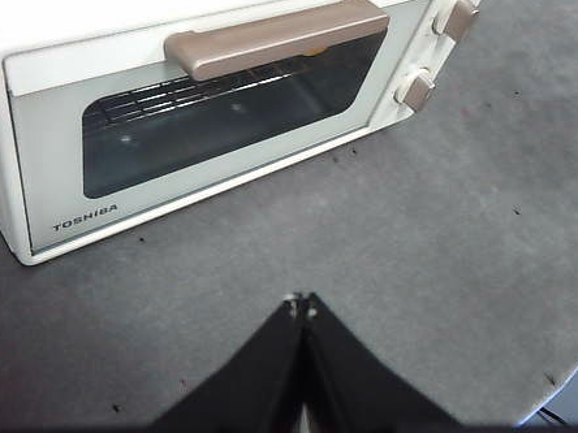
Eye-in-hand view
Question: The spot at (563, 144) is it farther from camera than the spot at (297, 91)?
Answer: Yes.

Question: The spot at (74, 48) and the spot at (283, 212): how much farther off is the second one? Reply in plain English.
Answer: 22.3 centimeters more distance.

Question: How distant is the spot at (330, 85) from the spot at (74, 48)? Reply in plain English.
Answer: approx 24.3 centimeters

Question: From the camera, how far is the spot at (64, 233)? Reply in plain English.
Answer: I'd say 37.5 centimeters.

